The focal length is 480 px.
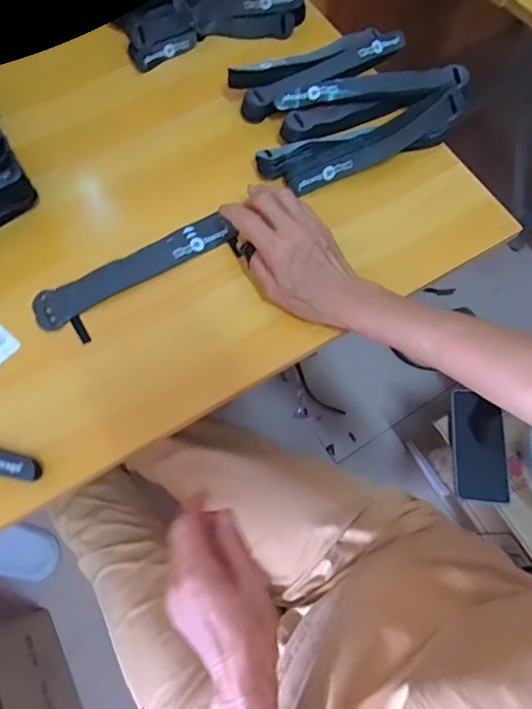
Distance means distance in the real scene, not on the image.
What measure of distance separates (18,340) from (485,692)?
0.414m

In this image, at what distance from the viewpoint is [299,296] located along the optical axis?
1.301ft

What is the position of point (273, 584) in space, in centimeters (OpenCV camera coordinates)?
(0.8, 22.9, 47.3)

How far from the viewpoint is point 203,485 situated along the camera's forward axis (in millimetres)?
530

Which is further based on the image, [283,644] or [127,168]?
[127,168]

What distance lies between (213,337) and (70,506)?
277 millimetres

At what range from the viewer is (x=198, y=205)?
2.479ft

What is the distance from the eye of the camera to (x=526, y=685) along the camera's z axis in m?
0.221

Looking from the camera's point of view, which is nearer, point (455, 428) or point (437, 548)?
point (437, 548)

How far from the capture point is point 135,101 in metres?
0.684

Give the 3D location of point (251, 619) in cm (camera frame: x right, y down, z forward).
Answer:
(-1.0, 17.6, 31.7)

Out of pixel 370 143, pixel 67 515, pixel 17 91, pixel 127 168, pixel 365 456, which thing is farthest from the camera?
pixel 365 456

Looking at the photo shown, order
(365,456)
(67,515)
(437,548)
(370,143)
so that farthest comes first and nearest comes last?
(365,456) > (67,515) > (370,143) > (437,548)

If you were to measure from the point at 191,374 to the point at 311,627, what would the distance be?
23.4cm

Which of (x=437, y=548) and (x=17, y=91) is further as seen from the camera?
(x=17, y=91)

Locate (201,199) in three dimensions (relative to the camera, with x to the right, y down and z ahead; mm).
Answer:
(-101, -244, 751)

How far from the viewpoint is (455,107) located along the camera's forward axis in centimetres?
48.0

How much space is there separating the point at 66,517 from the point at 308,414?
0.487 m

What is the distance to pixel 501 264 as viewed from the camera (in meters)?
1.006

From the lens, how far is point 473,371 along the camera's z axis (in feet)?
1.182

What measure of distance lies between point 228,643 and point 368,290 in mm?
280

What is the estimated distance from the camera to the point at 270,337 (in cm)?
44.3

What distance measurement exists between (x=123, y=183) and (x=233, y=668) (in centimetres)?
66.2
